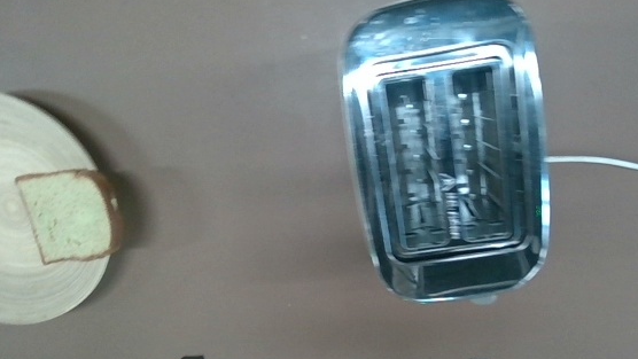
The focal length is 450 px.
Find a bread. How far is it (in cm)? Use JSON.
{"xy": [75, 217], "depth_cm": 52.7}
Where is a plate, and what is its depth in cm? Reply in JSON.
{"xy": [37, 143], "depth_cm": 54.3}
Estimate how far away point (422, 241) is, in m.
0.379
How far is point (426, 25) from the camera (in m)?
0.334
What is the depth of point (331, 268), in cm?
58.4
